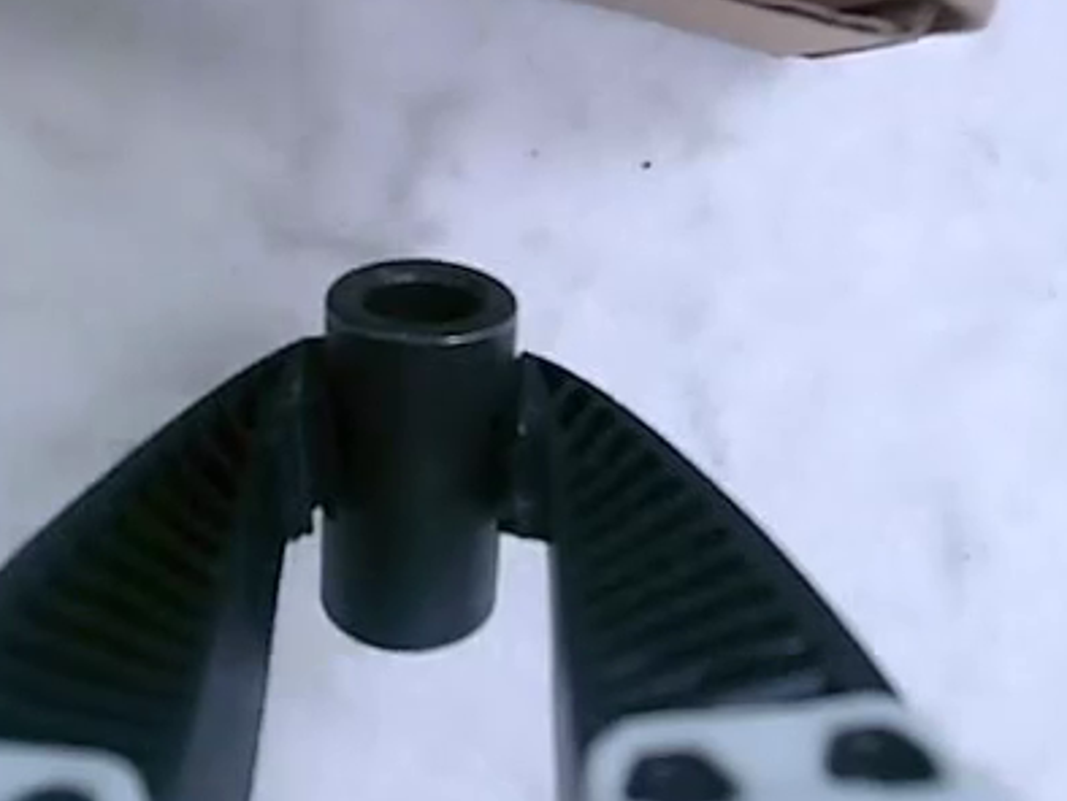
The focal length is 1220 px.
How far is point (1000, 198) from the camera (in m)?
0.158
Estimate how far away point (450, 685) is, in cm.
15.6
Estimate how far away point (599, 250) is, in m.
0.157
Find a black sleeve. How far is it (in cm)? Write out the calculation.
Location: (418, 466)
Opposite edges: (394, 651), (433, 260)
Size in the image = √((433 - 394)² + (651 - 260)²) = 393 px
True size ≈ 4.2 cm
Distance = focal length · true size / size in the image = 1220 · 4.2 / 393 = 13.0 cm
